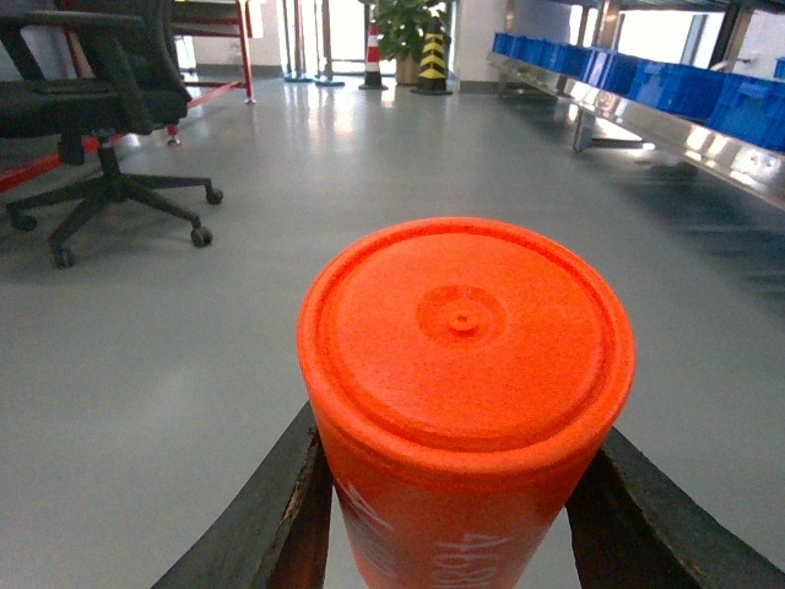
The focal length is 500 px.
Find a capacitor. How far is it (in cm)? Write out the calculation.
Pixel: (466, 357)
Edge pixels: (310, 403), (624, 403)
Span in pixels = 624 - 310 = 314 px
True span ~ 4.0 cm
Depth = focal length * true span / span in pixels = 500 * 4.0 / 314 = 6.4 cm
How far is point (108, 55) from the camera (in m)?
1.196
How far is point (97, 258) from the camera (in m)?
1.425
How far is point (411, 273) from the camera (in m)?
0.072
